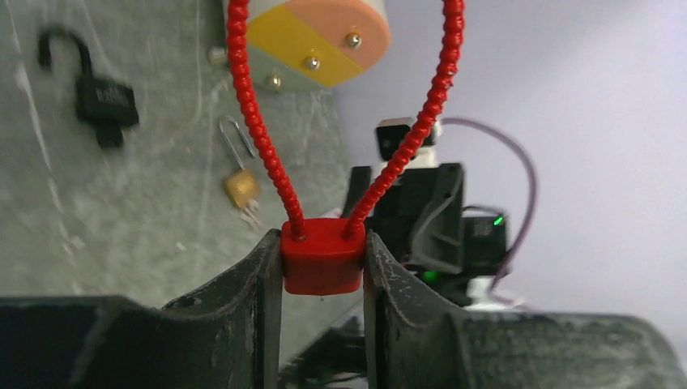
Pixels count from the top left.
> What's the camera-distance offset of pixel <154, 85> beyond the small red plastic padlock at <322, 274>? Use a full sentence.
Measured from the camera, pixel <154, 85> sits behind the small red plastic padlock at <322, 274> by 315 millimetres.
> Estimate the distance from the camera to pixel <332, 310>. Use a full sentence.
From the look of it, pixel <332, 310> is 681 millimetres from the camera.
> What's the camera's distance to pixel <518, 120>? Use a full sentence.
The distance between the lens and pixel <518, 120> is 712 millimetres.
> camera to pixel <29, 279> longer than camera to pixel <152, 46>? (yes/no)
no
> Estimate how far from the lens pixel <437, 170> is. Use a full sentence.
From the viewpoint of this photo, pixel <437, 170> is 338 millimetres away.
> What distance is pixel <377, 170> from the camera at? Use a full sentence.
Pixel <377, 170> has a depth from the camera of 877 millimetres.
